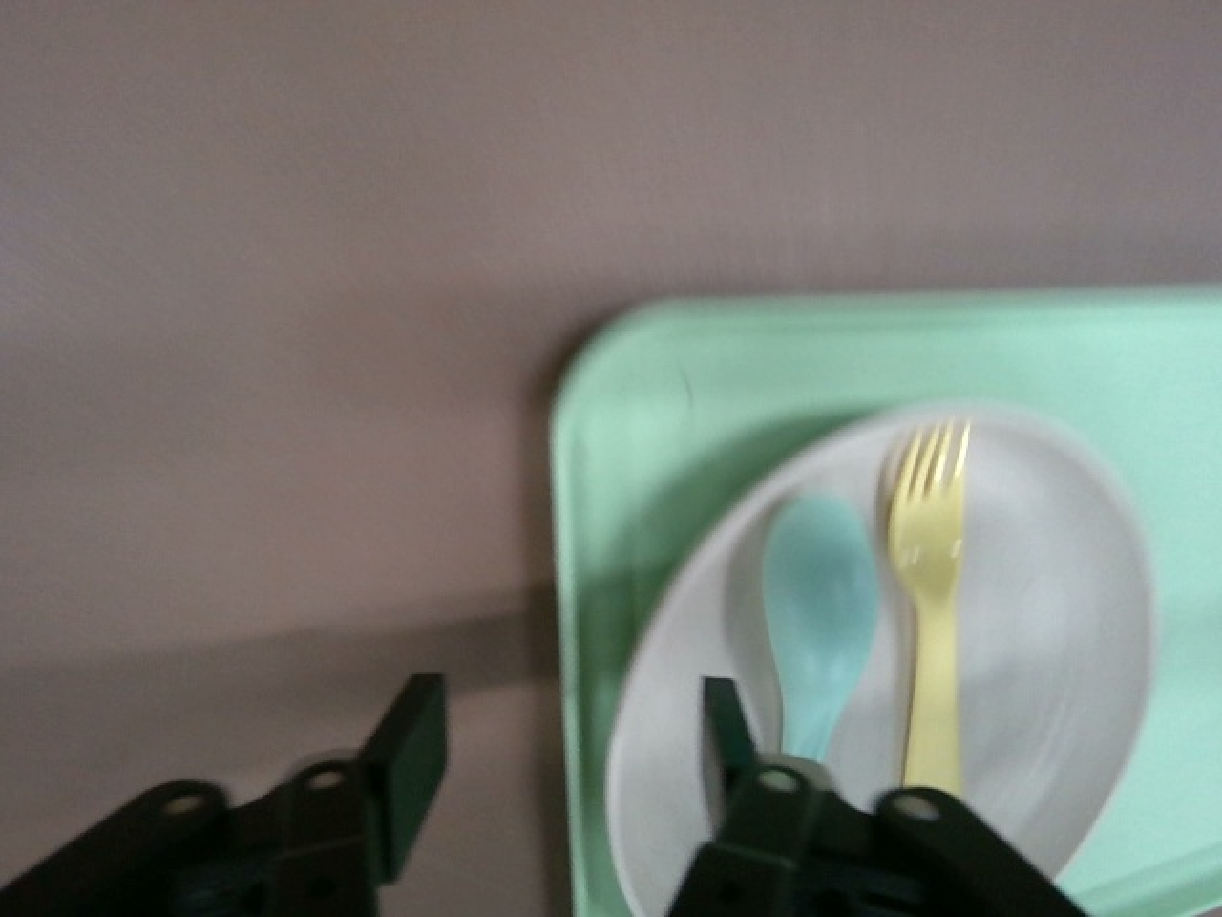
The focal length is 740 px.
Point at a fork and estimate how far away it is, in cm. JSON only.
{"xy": [927, 497], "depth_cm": 22.1}
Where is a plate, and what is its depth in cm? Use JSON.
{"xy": [1054, 583], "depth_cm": 24.1}
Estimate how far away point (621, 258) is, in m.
0.190
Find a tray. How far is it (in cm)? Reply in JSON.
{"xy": [694, 396], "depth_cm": 20.0}
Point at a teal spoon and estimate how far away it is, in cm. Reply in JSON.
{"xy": [821, 581], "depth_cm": 21.3}
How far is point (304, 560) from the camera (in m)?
0.178
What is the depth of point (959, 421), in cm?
21.6
